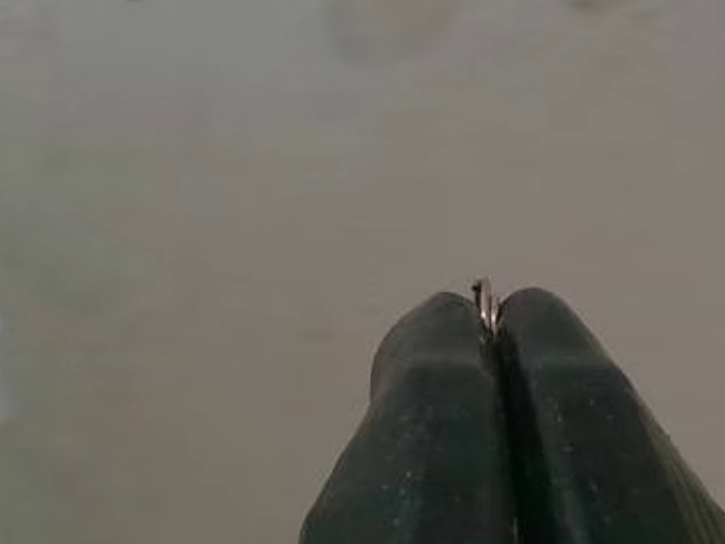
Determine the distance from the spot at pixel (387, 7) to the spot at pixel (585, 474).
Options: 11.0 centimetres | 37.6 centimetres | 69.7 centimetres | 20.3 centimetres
37.6 centimetres

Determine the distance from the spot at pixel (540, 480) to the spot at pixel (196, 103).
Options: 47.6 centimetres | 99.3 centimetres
47.6 centimetres

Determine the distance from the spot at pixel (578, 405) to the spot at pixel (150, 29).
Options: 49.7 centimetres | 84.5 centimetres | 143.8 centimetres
49.7 centimetres

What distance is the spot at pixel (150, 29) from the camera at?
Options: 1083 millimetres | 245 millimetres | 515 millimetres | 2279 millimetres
515 millimetres

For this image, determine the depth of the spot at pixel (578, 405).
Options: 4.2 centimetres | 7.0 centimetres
7.0 centimetres

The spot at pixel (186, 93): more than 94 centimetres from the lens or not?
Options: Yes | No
No

